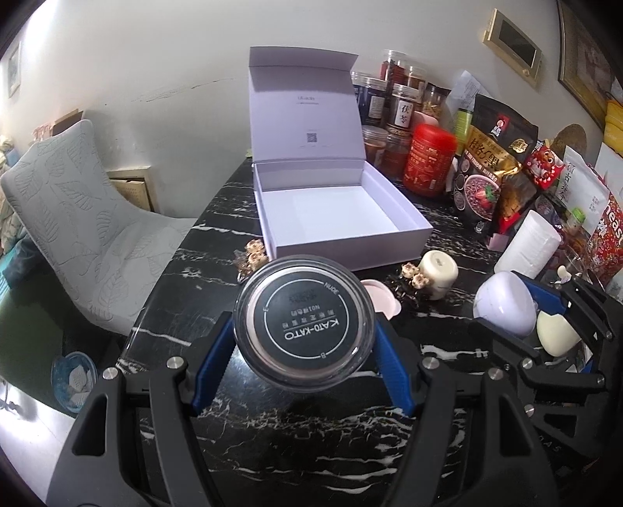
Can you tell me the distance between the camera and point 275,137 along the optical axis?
0.397m

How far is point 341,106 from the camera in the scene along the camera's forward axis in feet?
1.380

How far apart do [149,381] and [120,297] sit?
65.8 centimetres

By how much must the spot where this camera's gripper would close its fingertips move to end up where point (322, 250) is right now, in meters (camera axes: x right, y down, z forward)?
(0.021, -0.034, 0.136)

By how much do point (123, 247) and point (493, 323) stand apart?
35.00 inches

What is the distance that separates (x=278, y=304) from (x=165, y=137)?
80.9 centimetres

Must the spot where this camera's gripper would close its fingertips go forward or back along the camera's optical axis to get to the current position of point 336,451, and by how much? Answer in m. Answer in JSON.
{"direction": "forward", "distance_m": 0.021}

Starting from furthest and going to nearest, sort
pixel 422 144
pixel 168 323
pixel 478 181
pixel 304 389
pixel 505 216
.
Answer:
pixel 422 144 > pixel 478 181 > pixel 505 216 > pixel 168 323 > pixel 304 389

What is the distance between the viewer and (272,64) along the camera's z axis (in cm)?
37.8

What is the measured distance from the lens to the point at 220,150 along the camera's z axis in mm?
668

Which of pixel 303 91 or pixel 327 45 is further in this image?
pixel 327 45

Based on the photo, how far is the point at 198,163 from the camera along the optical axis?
0.701m

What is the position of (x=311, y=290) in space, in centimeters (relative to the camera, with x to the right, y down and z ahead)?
(0.3, 1.8, 10.9)

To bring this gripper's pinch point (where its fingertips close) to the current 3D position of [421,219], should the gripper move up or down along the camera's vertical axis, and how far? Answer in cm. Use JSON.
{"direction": "up", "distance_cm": 7.9}

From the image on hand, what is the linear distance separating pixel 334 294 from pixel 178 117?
2.526ft

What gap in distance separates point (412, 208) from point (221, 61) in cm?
61.7

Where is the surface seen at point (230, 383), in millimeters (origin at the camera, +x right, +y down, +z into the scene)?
(-69, 124, 192)

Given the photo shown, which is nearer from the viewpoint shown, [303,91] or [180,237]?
[303,91]

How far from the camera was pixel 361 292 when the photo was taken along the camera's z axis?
111 mm

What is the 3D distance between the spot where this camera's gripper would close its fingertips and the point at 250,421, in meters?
0.130

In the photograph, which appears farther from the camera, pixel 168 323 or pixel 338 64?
pixel 338 64

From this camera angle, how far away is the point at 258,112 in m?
0.384

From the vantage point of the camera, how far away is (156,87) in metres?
0.520

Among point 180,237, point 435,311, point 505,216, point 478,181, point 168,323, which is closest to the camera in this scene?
point 168,323

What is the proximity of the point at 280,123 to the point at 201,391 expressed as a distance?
1.422ft

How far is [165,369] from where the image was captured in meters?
0.067

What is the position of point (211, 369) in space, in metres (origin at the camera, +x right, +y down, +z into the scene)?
(-0.036, 0.046, 0.079)
